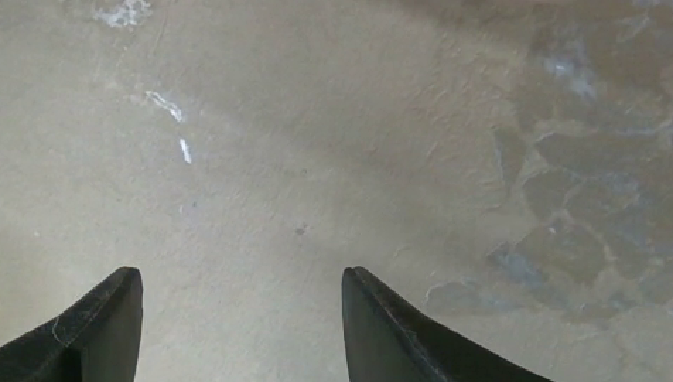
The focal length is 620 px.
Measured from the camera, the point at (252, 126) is 22.8 cm away.
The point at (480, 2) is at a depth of 22.3 cm.
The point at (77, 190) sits 23.2 cm from the camera.
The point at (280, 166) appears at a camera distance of 22.9 cm.
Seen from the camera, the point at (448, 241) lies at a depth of 23.0 cm.
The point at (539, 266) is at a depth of 23.0 cm.
